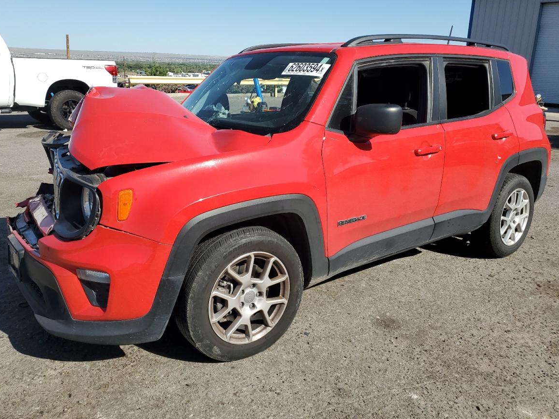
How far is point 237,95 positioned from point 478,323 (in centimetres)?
238

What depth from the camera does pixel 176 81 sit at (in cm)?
1837

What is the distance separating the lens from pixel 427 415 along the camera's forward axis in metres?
2.42

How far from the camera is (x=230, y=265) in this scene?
262 cm

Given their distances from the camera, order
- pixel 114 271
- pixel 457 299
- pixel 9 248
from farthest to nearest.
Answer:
pixel 457 299 → pixel 9 248 → pixel 114 271

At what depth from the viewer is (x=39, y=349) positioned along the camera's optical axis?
290cm

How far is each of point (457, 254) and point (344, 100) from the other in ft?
7.40

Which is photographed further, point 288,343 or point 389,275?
point 389,275

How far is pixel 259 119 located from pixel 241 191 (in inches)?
33.0

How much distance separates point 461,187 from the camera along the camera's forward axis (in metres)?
3.77

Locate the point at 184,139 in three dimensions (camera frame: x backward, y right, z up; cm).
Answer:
(-260, -51, 38)

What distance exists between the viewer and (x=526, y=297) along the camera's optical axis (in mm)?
3720

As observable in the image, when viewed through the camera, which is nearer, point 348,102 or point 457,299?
point 348,102

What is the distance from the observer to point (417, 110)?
3.59 metres

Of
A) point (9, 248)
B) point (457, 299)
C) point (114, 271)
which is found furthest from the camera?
point (457, 299)

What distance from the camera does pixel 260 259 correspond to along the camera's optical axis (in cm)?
278

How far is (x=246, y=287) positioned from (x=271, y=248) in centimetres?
26

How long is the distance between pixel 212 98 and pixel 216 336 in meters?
1.92

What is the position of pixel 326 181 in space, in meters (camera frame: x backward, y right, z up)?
(-2.90, 0.28, 0.17)

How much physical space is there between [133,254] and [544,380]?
7.74 ft

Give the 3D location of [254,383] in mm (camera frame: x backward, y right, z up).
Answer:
(-2644, -137, -956)

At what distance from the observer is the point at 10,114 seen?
1580 cm

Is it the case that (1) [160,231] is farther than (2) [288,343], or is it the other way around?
(2) [288,343]
